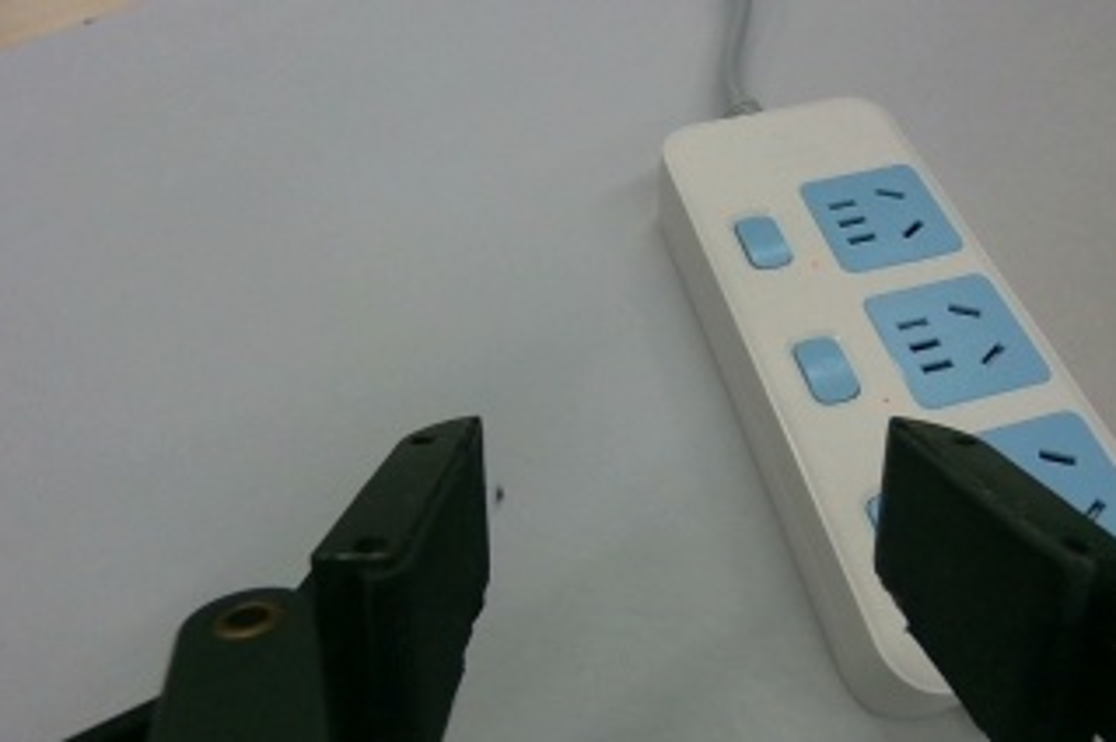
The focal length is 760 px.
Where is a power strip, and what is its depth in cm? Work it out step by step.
Position in the image: (865, 323)
Edges: (753, 448), (1026, 313)
Size in the image = sqrt((1026 - 753)**2 + (448 - 313)**2) = 305 px
Physical size ~ 7.5 cm
Distance = focal length * physical size / size in the image = 760 * 7.5 / 305 = 18.7 cm
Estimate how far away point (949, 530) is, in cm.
8.5
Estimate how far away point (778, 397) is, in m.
0.175
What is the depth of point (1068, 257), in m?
0.236
